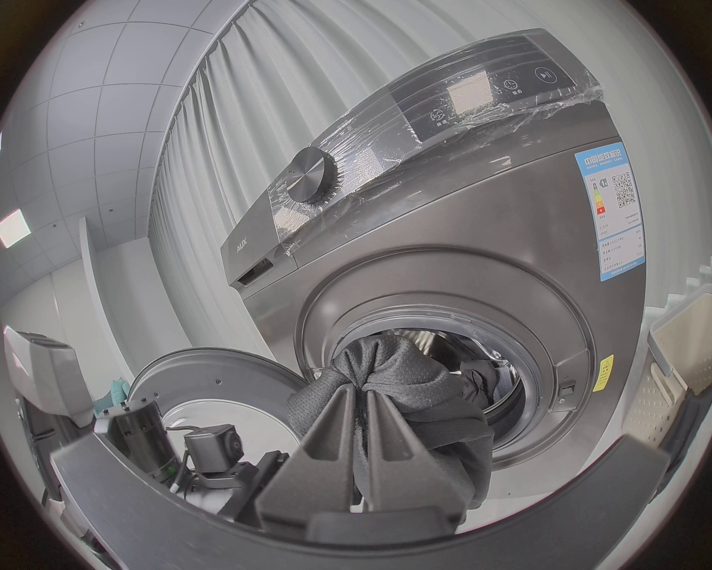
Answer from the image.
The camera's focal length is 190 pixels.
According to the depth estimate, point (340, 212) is 19 centimetres from the camera.
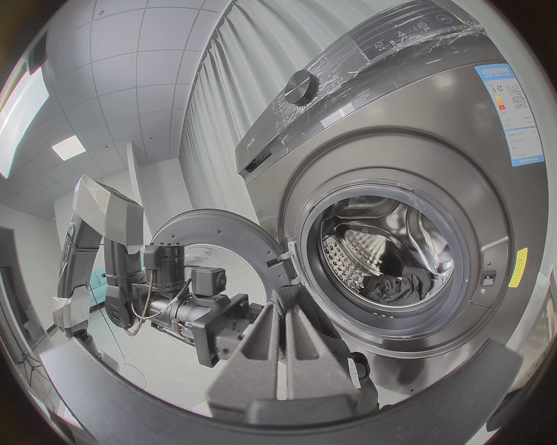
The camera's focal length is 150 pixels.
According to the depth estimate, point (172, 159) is 374 centimetres from the camera.
